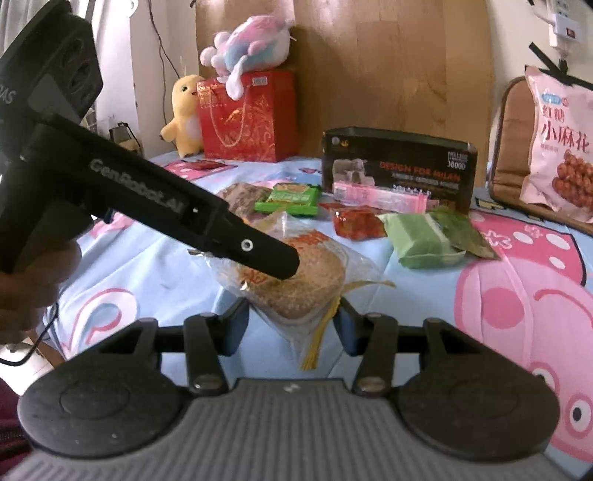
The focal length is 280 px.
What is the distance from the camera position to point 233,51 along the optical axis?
0.44m

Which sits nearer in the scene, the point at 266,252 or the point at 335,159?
the point at 266,252

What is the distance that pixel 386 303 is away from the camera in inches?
7.20

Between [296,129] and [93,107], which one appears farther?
[93,107]

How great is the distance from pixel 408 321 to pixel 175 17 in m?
1.00

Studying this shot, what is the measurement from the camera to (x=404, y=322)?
0.544 feet

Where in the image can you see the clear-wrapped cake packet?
(297, 281)

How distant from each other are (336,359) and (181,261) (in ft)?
0.56

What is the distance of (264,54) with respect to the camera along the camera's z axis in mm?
446

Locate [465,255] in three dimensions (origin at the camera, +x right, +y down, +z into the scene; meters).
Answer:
(0.161, 0.015, 0.218)

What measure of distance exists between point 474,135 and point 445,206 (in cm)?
25.5

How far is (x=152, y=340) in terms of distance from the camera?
2.77 inches

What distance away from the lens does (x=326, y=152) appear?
0.35 metres

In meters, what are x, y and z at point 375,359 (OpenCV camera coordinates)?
(0.023, 0.032, 0.067)

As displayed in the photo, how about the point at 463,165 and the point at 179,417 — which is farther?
the point at 463,165

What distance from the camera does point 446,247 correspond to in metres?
0.21

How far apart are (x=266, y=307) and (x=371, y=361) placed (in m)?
0.07

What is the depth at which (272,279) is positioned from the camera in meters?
0.13
